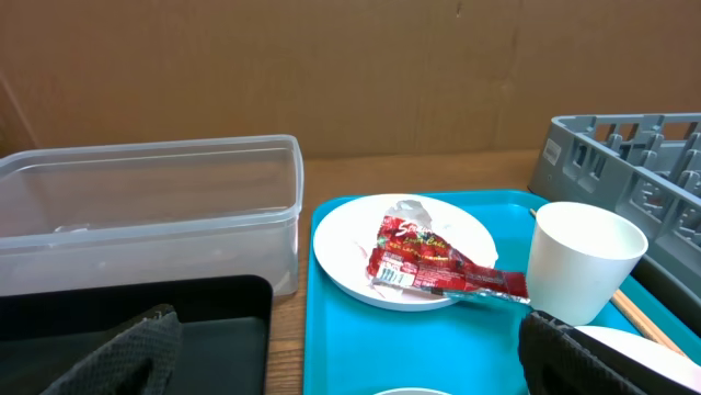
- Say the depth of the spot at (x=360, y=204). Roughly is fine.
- Approximately 44 centimeters.
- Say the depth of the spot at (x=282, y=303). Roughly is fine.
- Approximately 33 centimeters.
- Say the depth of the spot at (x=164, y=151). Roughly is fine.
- Approximately 41 centimeters.
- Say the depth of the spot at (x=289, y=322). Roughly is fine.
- Approximately 31 centimeters.
